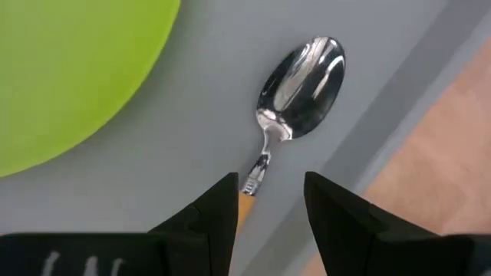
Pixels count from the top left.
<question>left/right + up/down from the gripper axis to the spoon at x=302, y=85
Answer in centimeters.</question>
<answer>2.2 centimeters right; 3.4 centimeters up</answer>
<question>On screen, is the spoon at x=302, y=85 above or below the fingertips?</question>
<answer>above</answer>
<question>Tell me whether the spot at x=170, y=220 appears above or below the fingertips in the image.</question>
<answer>below</answer>
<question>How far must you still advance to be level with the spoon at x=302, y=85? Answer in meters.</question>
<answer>0.054 meters</answer>
